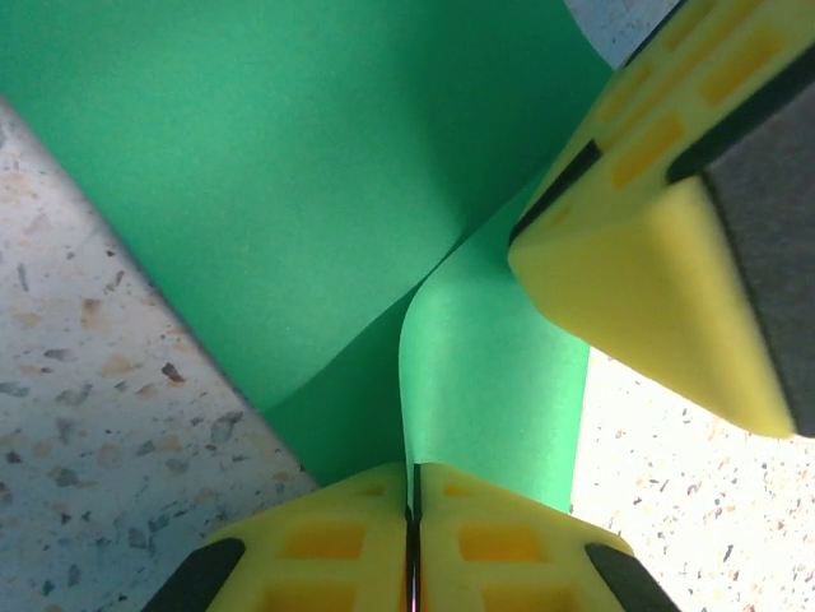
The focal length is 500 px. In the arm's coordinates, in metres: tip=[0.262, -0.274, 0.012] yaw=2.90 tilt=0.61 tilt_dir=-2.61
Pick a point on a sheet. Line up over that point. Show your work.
Sheet: pixel (280, 191)
Spot straight below the gripper: (408, 482)
Offset right in the picture: about -0.024 m
Offset up in the picture: about 0.054 m
Picture right, in the arm's axes = (cos(yaw), sin(yaw)) = (cos(2.90), sin(2.90)) = (-0.971, 0.239)
Picture up, in the arm's axes = (-sin(yaw), cos(yaw)) = (-0.239, -0.971)
Move = offset right * picture right + offset up * picture up = -0.024 * (-0.971, 0.239) + 0.054 * (-0.239, -0.971) = (0.010, -0.058) m
Goal = tip + move = (0.262, -0.274) + (0.010, -0.058) = (0.272, -0.332) m
Distance to move = sqrt(0.010^2 + (-0.058)^2) = 0.059 m
Lined up already (within 0.02 m)? 0.059 >= 0.02, so no
